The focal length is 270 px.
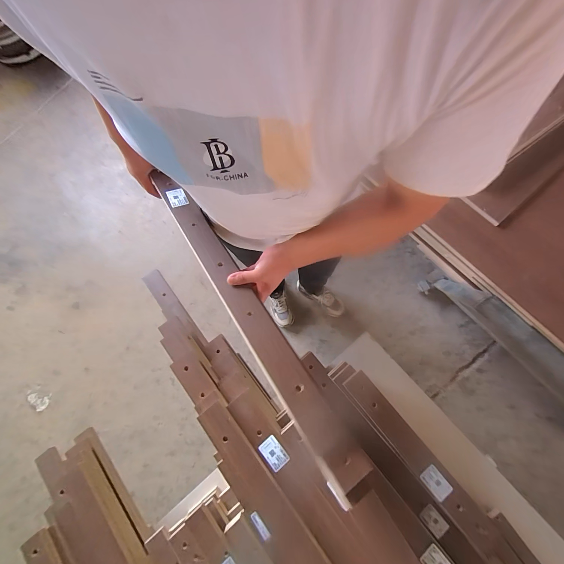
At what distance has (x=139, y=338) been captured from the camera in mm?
1408

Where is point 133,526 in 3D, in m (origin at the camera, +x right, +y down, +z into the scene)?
(-0.348, 0.574, 0.625)

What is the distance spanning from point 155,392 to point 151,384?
47 mm

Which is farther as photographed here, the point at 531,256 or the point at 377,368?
the point at 531,256

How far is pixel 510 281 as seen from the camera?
0.889 m

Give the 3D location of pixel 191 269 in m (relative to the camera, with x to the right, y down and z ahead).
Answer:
(-0.492, -0.066, 1.442)

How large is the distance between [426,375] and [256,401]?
3.551 feet

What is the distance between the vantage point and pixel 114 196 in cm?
181.1

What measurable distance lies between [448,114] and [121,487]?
959 mm

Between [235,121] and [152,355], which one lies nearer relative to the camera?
[235,121]

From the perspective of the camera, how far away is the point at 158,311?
1.492 meters

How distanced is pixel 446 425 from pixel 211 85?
922 millimetres

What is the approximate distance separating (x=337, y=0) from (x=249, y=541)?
0.866 meters

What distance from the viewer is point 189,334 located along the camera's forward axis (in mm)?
733

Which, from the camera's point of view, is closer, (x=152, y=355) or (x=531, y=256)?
(x=531, y=256)

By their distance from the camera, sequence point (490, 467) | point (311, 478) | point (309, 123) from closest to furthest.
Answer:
point (309, 123), point (311, 478), point (490, 467)

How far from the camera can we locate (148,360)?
1.365 m

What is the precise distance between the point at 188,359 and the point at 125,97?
551mm

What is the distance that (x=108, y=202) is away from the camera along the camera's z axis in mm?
1794

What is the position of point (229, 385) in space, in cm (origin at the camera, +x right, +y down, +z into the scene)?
(-12.4, 24.8, 63.5)

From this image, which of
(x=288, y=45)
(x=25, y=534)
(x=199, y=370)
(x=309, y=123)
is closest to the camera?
(x=288, y=45)

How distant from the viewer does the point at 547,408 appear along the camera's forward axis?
4.062 feet

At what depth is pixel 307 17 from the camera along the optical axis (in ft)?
0.513
